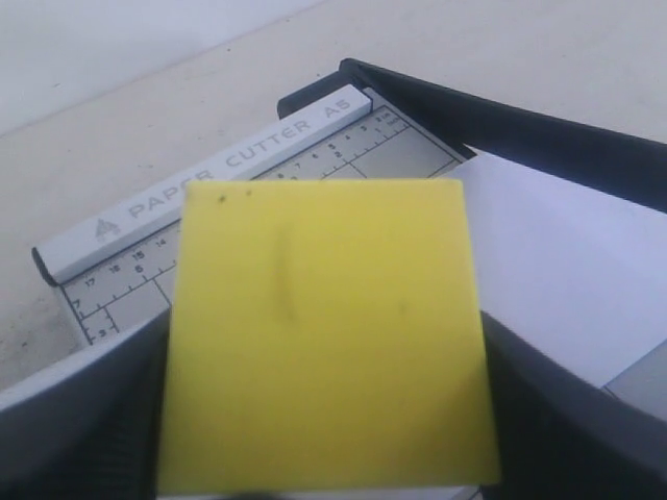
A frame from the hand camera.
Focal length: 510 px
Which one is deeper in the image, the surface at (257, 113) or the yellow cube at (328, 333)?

the surface at (257, 113)

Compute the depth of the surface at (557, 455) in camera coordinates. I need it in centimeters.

7.9 cm

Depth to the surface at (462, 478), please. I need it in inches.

3.8 in

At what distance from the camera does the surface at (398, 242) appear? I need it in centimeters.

11.3 cm

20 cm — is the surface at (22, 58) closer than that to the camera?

no

